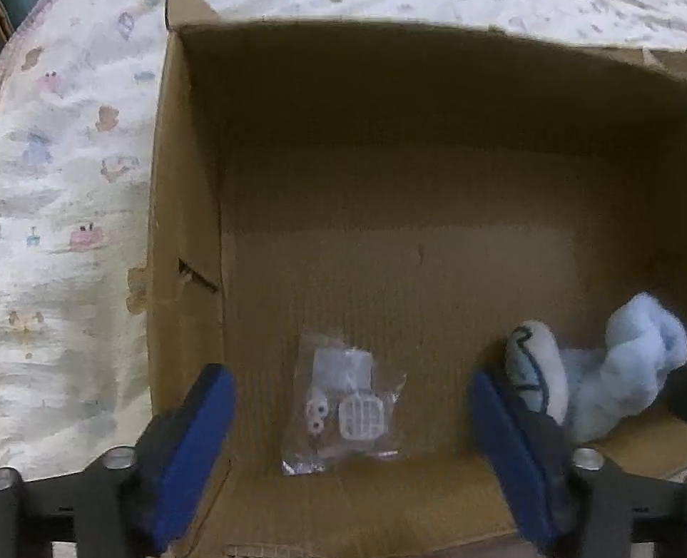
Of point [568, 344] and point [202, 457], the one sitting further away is point [568, 344].
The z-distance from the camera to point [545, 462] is 7.5 centimeters.
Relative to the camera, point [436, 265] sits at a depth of 23.4 centimeters.
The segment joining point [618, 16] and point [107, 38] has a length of 74.9 centimeters.
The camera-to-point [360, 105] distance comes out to 19.7 centimeters.
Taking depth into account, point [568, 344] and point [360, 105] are 17.7 centimeters apart.
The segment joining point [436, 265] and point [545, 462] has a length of 16.5 centimeters.
